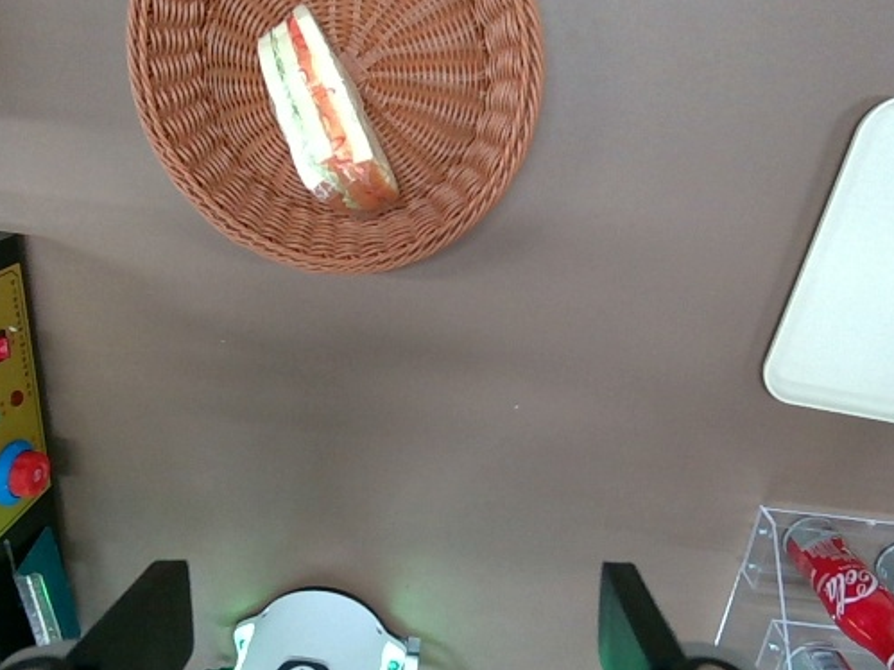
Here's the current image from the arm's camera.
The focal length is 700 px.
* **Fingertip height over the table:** 0.45 m
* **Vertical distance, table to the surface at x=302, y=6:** 0.03 m
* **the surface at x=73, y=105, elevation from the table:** 0.00 m
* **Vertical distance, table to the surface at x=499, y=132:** 0.03 m
